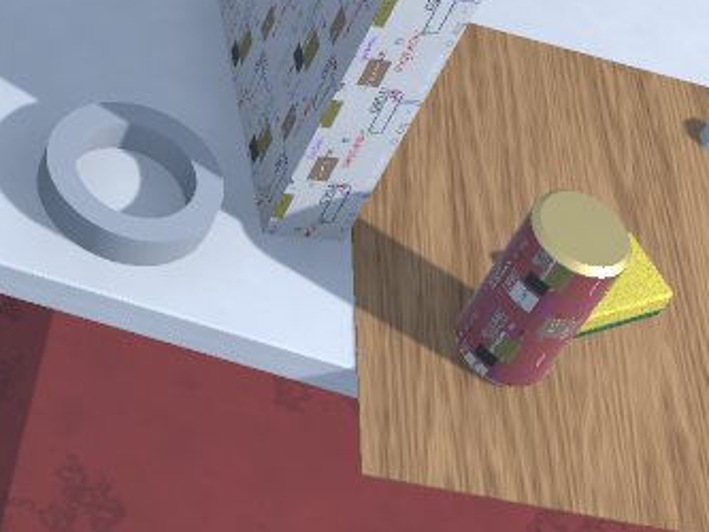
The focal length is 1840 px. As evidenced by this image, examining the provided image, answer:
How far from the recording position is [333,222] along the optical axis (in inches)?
45.61

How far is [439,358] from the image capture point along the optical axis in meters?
1.143

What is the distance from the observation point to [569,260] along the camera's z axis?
41.76 inches

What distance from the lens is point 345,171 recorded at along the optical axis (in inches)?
44.11

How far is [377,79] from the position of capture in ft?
3.475

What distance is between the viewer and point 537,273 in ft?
3.526

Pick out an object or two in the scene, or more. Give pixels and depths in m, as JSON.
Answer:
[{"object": "can", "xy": [543, 288], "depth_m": 1.078}]

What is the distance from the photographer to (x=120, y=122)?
3.731 ft

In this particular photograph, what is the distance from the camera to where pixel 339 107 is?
1072 millimetres
